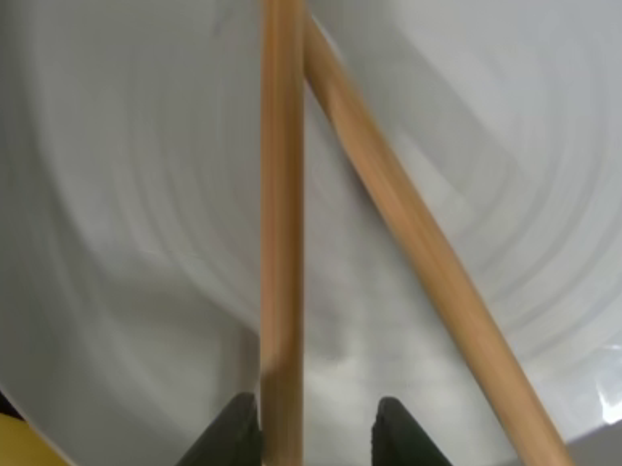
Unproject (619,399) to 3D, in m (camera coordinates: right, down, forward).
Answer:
(0.061, 0.033, 0.103)

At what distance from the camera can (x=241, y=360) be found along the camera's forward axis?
118 millimetres

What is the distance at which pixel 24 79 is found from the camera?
0.352 feet

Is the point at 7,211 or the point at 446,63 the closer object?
the point at 446,63

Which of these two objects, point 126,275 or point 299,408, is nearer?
point 299,408

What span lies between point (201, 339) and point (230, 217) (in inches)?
1.19

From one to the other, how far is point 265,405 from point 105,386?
0.049m

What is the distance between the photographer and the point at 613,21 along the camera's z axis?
0.085 metres

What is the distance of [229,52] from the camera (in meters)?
0.100

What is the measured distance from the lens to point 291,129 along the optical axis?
0.089m

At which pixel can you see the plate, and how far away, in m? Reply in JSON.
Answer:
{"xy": [521, 183], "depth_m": 0.095}

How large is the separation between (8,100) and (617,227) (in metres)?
0.122

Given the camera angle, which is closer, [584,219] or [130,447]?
[584,219]

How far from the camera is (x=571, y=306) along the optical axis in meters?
0.100

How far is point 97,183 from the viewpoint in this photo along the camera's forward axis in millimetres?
113

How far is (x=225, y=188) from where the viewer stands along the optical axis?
0.353ft

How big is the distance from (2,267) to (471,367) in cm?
10.1

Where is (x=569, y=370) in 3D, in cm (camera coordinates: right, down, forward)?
(5.1, 2.7, 10.3)
